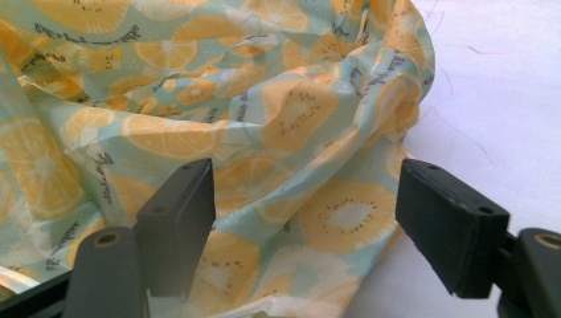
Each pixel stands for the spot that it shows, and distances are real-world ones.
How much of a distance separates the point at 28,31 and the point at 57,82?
0.037 m

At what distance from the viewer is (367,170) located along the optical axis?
0.174m

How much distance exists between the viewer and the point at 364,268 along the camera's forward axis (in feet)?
0.467

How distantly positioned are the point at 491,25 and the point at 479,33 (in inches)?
0.93

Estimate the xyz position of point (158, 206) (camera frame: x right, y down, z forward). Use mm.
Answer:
(-30, 12, 71)

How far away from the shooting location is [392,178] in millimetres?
171

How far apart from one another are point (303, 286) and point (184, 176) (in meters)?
0.089

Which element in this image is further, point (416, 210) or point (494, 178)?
point (494, 178)

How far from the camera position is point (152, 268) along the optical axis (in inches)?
2.70

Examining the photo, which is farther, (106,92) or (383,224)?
(106,92)

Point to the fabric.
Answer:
[265, 133]

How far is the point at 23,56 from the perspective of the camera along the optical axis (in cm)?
20.6

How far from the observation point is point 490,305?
0.118 metres

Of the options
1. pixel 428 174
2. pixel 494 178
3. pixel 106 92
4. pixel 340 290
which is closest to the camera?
pixel 428 174

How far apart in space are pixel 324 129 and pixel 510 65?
0.226 m

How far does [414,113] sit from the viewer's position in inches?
6.93

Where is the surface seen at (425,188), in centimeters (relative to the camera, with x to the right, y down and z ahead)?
(4.2, 0.9, 8.3)

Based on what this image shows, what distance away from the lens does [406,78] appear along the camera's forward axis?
155mm
